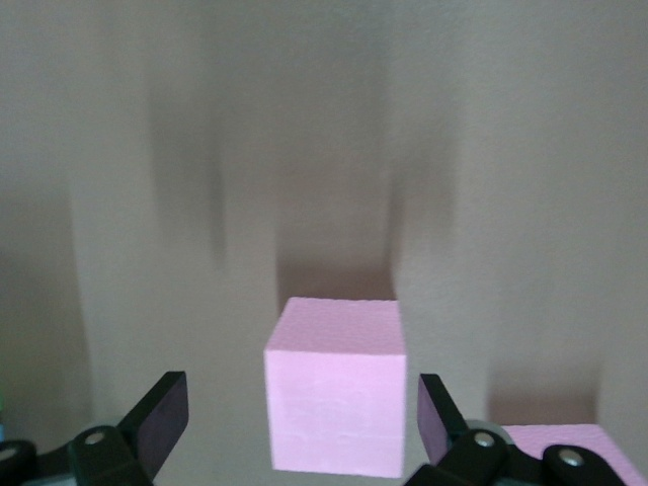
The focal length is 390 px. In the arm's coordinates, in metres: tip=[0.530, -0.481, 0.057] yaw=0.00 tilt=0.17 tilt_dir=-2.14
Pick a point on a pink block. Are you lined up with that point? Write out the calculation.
Pink block: pixel (336, 361)
Going straight down, the gripper lands at: (303, 390)
Gap right in the picture ≈ 0.015 m
Gap up in the picture ≈ 0.014 m
Picture right, in the arm's axes = (cos(yaw), sin(yaw)) = (cos(0.00), sin(0.00)) = (1.000, 0.000)
Picture up, in the arm's axes = (-sin(yaw), cos(yaw)) = (0.000, 1.000)
Move = gap right · picture right + gap up · picture up = 0.015 · (1.000, 0.000) + 0.014 · (0.000, 1.000) = (0.015, 0.014) m
Goal = tip + move = (0.530, -0.481) + (0.015, 0.014) = (0.545, -0.467) m
Distance to move = √(0.015² + 0.014²) = 0.021 m
Lined up (within 0.02 m)? 0.021 ≥ 0.02, so no
